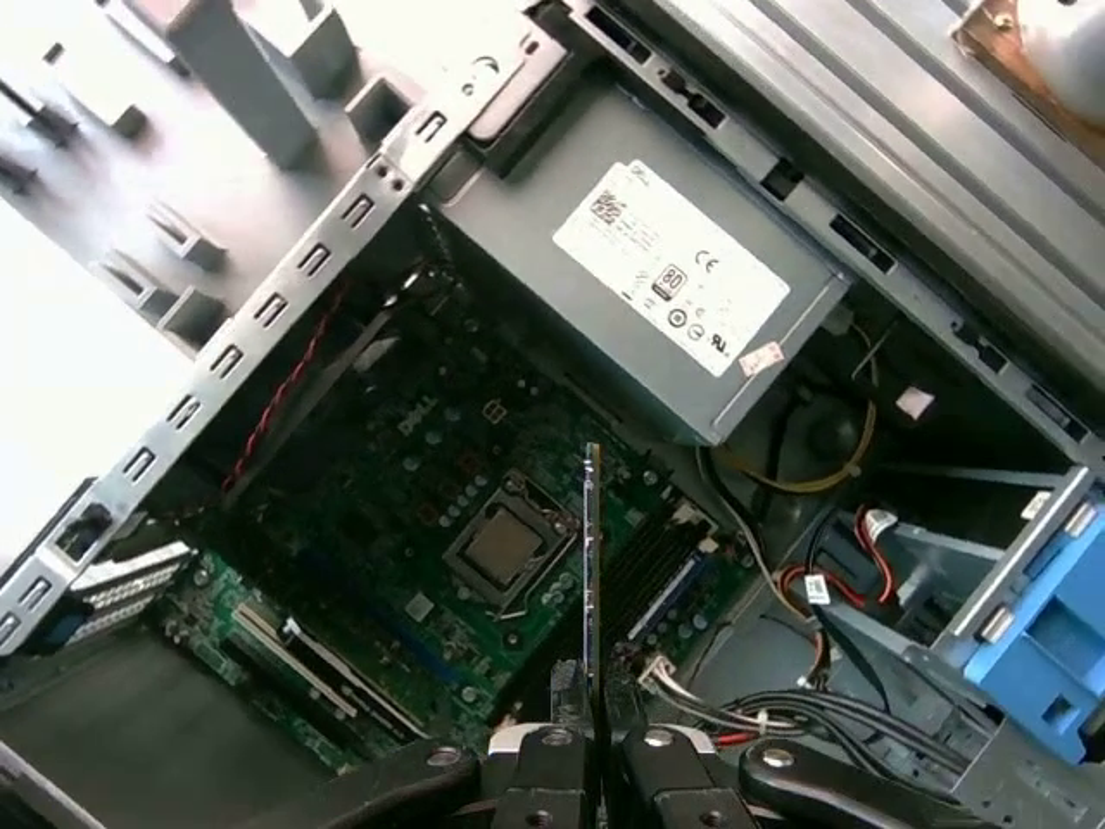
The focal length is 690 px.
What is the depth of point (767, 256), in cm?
24.5
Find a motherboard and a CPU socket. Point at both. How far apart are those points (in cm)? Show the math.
Motherboard: at (389, 582), depth ≈ 37.9 cm
CPU socket: at (520, 534), depth ≈ 37.6 cm
Gap in the image plane ≈ 7.8 cm
Depth gap = 37.9 - 37.6 = 0.3 cm
Straight-line distance = √(gap in the image plane² + depth gap²) = √(7.8² + 0.3²) = 7.8 cm
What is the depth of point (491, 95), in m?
0.23
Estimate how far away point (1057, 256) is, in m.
0.41
